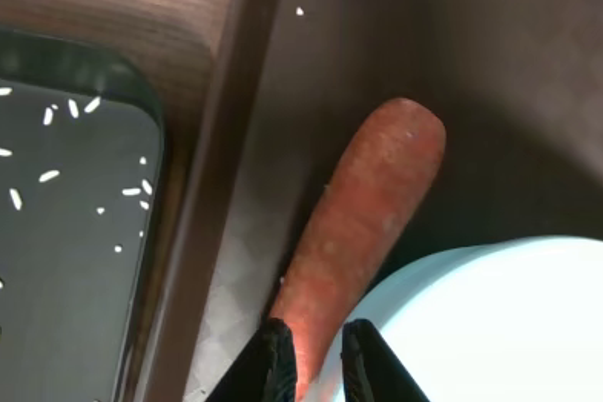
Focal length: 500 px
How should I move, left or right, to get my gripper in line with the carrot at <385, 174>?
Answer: Right.
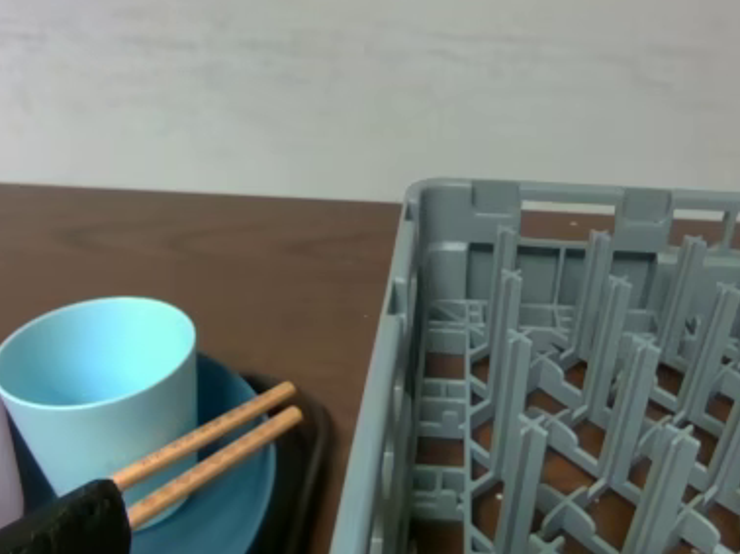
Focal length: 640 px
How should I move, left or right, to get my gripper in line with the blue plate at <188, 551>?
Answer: Left.
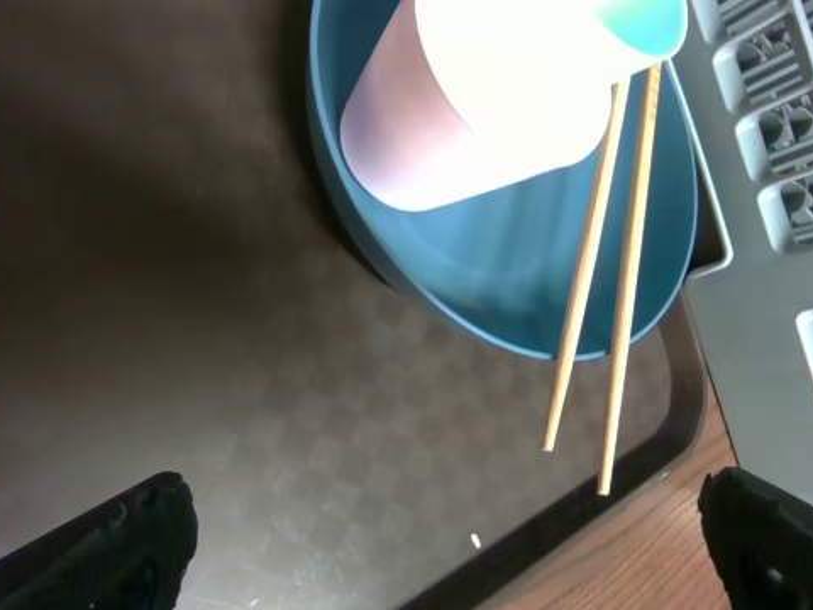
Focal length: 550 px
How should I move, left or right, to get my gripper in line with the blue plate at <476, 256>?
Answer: Right.
